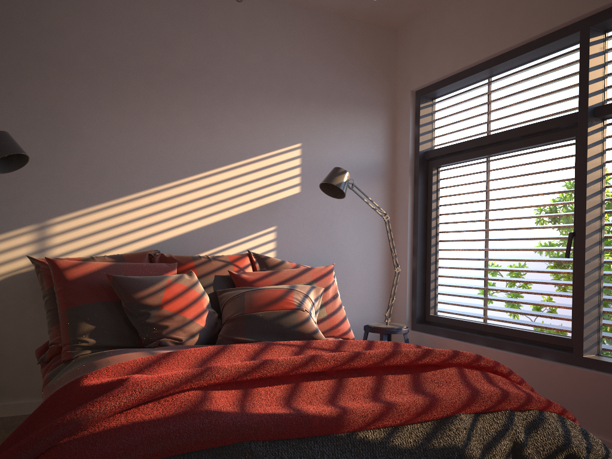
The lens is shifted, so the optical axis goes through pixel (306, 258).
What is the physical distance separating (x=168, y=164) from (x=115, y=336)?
1.37 meters

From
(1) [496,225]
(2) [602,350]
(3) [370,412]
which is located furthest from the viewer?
(1) [496,225]

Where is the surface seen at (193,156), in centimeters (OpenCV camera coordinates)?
(-78, -71, 370)

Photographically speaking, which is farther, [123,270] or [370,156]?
[370,156]

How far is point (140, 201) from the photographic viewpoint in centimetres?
354

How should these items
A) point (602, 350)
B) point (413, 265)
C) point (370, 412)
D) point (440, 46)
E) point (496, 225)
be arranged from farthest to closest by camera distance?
1. point (413, 265)
2. point (440, 46)
3. point (496, 225)
4. point (602, 350)
5. point (370, 412)

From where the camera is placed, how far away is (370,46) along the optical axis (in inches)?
170

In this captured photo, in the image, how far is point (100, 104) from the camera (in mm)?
3427

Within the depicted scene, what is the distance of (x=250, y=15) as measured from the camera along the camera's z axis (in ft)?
12.7

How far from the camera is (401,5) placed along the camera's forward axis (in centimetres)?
401

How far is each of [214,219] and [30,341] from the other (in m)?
1.40

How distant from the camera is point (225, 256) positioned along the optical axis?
3576 millimetres

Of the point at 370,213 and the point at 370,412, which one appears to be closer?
the point at 370,412

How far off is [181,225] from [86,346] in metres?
1.24

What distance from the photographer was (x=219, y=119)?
378cm

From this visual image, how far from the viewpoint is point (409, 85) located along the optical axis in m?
4.28

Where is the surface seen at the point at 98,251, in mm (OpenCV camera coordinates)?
(-1347, -47, 3433)

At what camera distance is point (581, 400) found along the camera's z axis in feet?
9.45

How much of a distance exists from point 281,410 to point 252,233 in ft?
7.70

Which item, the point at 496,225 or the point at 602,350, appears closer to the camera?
the point at 602,350

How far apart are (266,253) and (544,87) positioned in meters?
2.16

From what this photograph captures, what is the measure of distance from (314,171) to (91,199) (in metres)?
1.64

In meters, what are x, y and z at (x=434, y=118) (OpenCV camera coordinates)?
(1.04, -1.14, 4.28)
